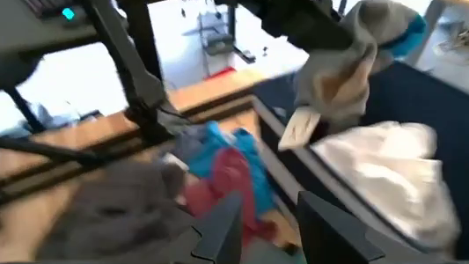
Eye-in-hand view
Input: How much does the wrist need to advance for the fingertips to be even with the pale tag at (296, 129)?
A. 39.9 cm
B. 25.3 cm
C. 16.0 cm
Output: C
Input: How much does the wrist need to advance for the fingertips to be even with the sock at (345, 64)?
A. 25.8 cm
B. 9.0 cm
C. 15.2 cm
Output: C
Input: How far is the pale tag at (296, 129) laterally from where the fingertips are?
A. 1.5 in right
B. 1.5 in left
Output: A
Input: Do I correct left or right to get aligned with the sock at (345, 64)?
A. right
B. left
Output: A
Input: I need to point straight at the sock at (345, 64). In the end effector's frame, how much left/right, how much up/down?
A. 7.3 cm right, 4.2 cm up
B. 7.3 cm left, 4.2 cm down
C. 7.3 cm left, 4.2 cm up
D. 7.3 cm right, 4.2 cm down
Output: A
